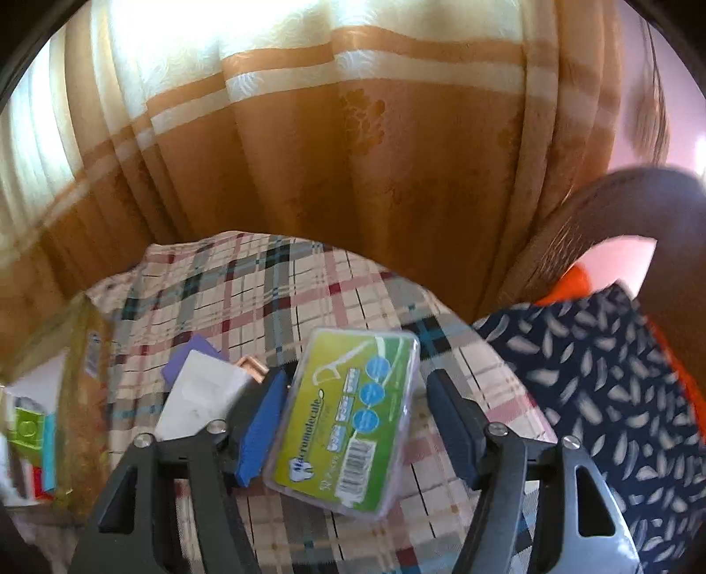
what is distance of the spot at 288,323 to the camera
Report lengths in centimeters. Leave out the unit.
16.1
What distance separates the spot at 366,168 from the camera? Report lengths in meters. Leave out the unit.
0.284
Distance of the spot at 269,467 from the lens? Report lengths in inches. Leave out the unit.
3.6
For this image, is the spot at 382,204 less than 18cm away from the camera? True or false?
false
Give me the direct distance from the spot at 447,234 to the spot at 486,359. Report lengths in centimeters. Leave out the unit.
30.4
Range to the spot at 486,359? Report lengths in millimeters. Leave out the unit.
126
